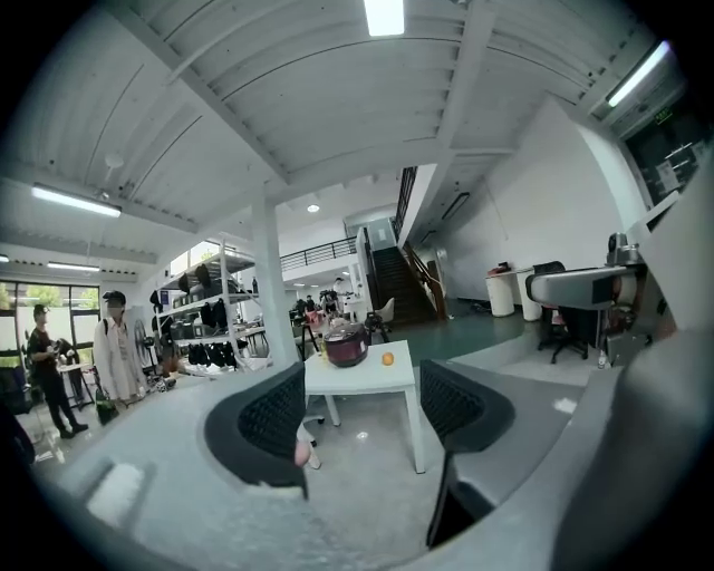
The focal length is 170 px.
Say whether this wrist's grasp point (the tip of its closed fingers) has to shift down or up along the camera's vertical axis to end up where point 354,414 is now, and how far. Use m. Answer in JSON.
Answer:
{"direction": "down", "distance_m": 1.312}

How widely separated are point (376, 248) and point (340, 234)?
1.628 m

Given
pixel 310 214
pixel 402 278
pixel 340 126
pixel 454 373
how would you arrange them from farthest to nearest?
pixel 310 214, pixel 402 278, pixel 340 126, pixel 454 373

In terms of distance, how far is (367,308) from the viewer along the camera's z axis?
363.4cm

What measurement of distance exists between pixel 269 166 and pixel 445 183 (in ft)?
9.461

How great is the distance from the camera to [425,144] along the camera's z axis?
5.290 feet

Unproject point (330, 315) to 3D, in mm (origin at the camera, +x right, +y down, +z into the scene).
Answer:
(-739, 890, 4234)

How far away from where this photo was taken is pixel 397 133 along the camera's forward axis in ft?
4.963

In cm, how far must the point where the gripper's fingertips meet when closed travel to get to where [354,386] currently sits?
78.2

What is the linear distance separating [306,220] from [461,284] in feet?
20.874

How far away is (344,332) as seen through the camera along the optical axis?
986mm

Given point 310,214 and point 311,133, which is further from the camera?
point 310,214

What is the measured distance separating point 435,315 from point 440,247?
2.692 m

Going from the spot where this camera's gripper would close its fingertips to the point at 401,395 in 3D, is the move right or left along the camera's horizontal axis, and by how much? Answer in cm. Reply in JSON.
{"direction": "right", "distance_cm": 45.1}

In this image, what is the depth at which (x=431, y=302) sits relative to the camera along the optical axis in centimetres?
379.1

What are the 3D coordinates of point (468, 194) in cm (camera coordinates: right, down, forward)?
(191.4, -152.1, 248.4)

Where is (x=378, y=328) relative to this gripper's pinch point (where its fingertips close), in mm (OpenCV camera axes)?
(222, 523, 1855)

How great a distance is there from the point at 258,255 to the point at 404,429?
2.322 metres

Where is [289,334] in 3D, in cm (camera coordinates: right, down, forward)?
(-83.6, 64.1, 187.4)

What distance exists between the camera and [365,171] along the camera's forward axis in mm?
1773

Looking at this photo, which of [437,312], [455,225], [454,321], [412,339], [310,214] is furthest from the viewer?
[310,214]

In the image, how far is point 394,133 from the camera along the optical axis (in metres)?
1.511

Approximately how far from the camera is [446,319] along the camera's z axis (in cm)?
322.3

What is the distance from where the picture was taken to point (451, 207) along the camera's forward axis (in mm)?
3017

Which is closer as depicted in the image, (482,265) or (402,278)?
(482,265)

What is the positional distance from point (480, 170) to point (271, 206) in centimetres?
342.9

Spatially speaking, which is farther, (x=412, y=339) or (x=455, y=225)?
(x=455, y=225)
